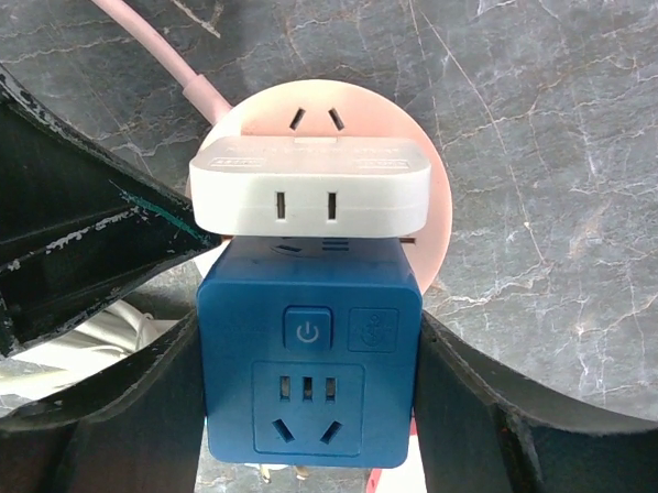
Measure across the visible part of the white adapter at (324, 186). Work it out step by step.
Actual span ≈ 6.3 cm
Endpoints: (190, 185), (429, 187)
Span in pixels = √((429 − 190)² + (187 − 185)²) = 239 px
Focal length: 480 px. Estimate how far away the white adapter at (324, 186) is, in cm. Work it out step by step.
Distance = focal length × actual span / span in pixels = 480 × 6.3 / 239 = 12.7 cm
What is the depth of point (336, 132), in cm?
17.0
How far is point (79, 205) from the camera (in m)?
0.134
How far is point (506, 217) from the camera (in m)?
0.206
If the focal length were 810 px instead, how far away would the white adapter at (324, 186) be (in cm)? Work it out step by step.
Distance = focal length × actual span / span in pixels = 810 × 6.3 / 239 = 21.4 cm
